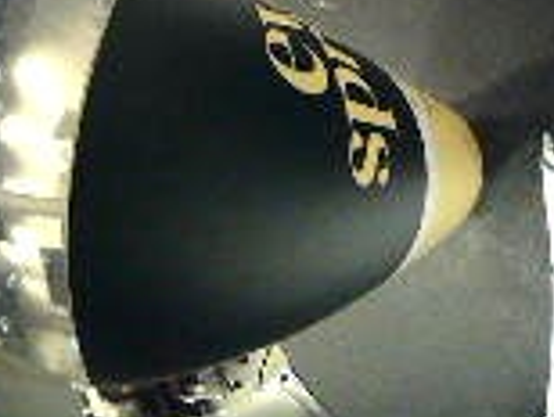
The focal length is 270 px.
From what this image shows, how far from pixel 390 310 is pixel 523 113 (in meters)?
0.183

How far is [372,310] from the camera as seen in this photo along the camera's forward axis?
238 millimetres

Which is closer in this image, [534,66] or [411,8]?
[534,66]

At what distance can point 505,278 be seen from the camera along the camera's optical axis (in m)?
0.148

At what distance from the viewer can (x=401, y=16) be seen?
0.575 feet

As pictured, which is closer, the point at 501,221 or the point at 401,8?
the point at 501,221

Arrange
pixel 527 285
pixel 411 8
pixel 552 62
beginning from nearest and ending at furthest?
pixel 552 62, pixel 527 285, pixel 411 8

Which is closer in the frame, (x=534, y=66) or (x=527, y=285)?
(x=534, y=66)

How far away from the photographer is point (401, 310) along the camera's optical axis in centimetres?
21.5

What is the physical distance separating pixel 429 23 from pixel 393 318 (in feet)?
0.817

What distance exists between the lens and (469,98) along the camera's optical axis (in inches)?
5.80

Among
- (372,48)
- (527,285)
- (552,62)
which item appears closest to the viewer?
(552,62)

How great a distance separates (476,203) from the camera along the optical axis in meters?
0.157

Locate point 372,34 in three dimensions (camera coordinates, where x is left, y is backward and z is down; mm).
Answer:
(-88, -203, -158)

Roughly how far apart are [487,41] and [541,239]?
0.142 m

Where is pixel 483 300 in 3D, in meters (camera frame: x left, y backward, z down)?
(-0.132, -0.161, 0.078)

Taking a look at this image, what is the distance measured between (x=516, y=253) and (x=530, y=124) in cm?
8.5

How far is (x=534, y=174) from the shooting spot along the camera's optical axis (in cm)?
12.3

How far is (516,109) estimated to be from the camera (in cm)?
12.3

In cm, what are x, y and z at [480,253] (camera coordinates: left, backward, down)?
(-13.0, -16.0, 4.3)

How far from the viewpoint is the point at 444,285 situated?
184 millimetres

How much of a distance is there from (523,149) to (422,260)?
10.8 centimetres

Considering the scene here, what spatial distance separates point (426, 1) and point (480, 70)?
83 millimetres
